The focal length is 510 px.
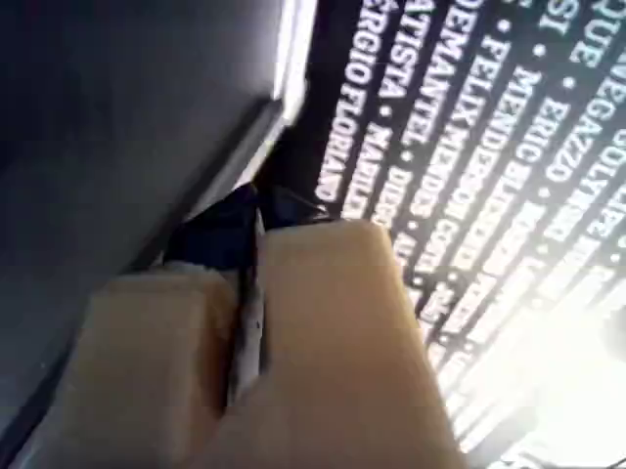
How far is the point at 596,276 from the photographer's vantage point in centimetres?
67.4

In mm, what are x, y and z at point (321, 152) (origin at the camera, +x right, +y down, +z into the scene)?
(-2, -139, 689)

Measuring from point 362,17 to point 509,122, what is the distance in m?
0.20

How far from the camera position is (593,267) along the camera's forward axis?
0.67 m

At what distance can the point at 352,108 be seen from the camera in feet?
2.06

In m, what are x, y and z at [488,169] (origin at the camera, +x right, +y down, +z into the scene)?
(0.206, -0.106, 0.625)

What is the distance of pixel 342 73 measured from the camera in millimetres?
600

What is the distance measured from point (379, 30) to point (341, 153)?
0.568ft

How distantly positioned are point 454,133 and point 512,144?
0.224ft

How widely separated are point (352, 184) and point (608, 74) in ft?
1.09

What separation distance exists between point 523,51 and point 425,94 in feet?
0.37

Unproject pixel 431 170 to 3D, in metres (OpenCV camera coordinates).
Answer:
(0.141, -0.109, 0.653)

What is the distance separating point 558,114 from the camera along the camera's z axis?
0.55m

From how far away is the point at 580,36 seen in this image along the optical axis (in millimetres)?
494

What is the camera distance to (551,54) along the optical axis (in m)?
0.51

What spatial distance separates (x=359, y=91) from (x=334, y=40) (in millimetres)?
67

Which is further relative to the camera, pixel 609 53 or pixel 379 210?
pixel 379 210

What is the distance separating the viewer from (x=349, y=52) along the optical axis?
579 millimetres

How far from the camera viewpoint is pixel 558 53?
51.0 centimetres
